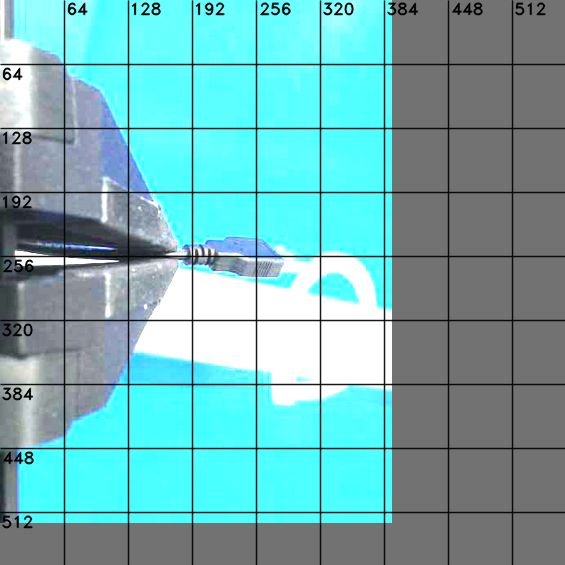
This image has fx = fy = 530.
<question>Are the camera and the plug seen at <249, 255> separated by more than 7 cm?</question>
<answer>yes</answer>
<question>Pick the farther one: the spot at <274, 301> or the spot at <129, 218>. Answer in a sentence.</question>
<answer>Of the spot at <274, 301> and the spot at <129, 218>, the camera is farther from the spot at <274, 301>.</answer>
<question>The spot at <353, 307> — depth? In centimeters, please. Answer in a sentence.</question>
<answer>Relative to the camera, the spot at <353, 307> sits at a depth of 26.9 cm.</answer>
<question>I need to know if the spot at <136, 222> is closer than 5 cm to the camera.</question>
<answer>no</answer>
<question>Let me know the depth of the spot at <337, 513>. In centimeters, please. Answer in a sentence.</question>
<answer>The spot at <337, 513> is at a depth of 27.5 cm.</answer>
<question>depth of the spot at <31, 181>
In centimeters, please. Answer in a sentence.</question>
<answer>The z-distance from the camera to the spot at <31, 181> is 7.9 cm.</answer>
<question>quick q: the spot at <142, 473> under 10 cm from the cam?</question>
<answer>no</answer>
